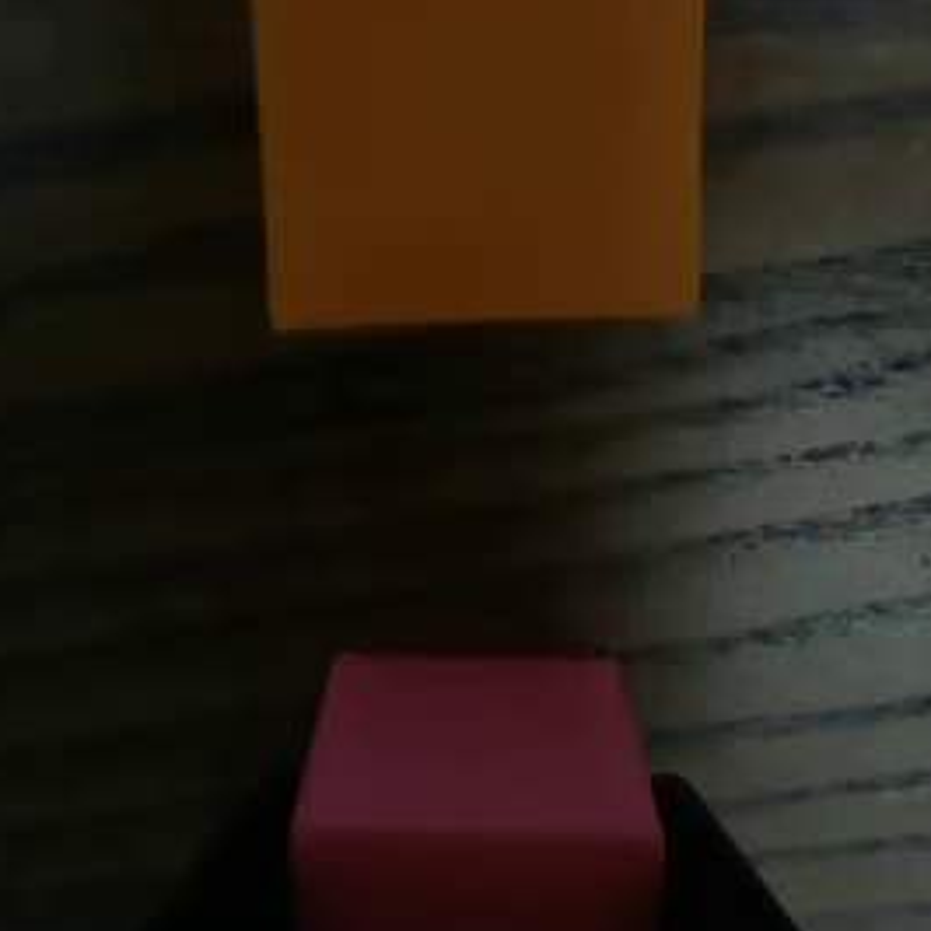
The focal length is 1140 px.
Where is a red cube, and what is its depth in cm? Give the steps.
Position in the image: (477, 831)
Edge pixels: (292, 855), (663, 855)
Apparent size = 663 - 292 = 371 px
True size ≈ 2.5 cm
Depth = focal length * true size / apparent size = 1140 * 2.5 / 371 = 7.7 cm
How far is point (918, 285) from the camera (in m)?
0.094
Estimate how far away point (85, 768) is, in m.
0.103
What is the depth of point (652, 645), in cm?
10.2
